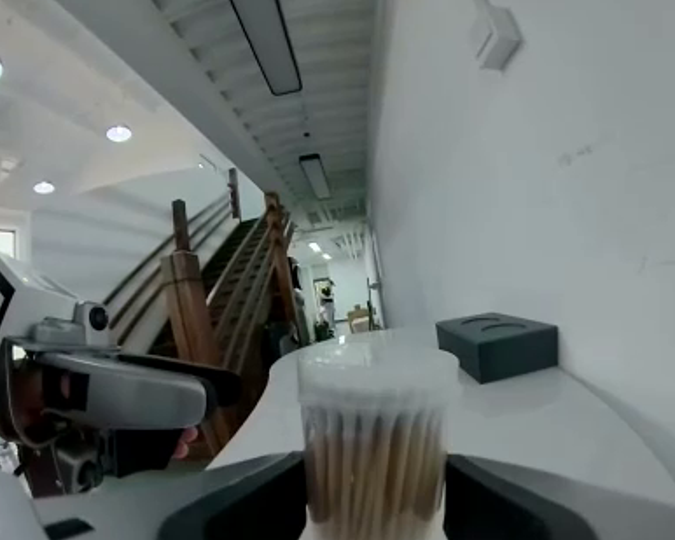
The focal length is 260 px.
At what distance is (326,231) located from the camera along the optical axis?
4.46 metres

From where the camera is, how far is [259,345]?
2.49 metres

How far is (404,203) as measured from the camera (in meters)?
1.46

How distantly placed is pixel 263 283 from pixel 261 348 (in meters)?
0.67

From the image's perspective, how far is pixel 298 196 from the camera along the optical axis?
4.29 m

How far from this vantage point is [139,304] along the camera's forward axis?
8.667ft

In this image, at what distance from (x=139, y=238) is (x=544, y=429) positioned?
3.81 m

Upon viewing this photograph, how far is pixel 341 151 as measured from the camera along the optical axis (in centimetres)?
317.6

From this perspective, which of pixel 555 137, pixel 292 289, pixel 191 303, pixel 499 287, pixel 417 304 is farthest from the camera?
pixel 292 289

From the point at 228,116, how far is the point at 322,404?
263.1 centimetres

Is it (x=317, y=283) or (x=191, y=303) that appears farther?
(x=317, y=283)

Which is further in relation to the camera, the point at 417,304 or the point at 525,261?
the point at 417,304

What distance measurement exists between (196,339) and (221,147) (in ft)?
6.30

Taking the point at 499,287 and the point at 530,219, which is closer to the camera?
the point at 530,219

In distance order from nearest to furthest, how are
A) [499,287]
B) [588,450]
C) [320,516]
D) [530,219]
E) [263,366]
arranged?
[320,516]
[588,450]
[530,219]
[499,287]
[263,366]

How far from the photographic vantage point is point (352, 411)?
0.213 ft

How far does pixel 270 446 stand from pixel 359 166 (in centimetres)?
374.7

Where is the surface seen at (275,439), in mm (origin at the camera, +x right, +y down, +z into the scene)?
(-92, 227, 312)

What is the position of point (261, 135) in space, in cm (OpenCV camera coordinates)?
(-78.5, -138.8, 266.0)

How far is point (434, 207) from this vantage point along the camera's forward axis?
0.95 metres

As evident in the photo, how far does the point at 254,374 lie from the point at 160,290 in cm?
170.5

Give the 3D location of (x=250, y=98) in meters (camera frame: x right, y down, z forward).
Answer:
(-0.741, -1.456, 2.113)

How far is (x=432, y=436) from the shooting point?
66mm
